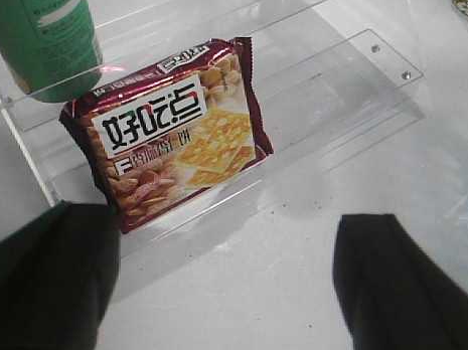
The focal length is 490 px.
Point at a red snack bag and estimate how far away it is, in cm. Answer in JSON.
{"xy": [167, 131], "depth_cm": 35.4}
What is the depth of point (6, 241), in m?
0.09
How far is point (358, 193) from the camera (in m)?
0.43
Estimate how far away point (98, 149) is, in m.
0.34
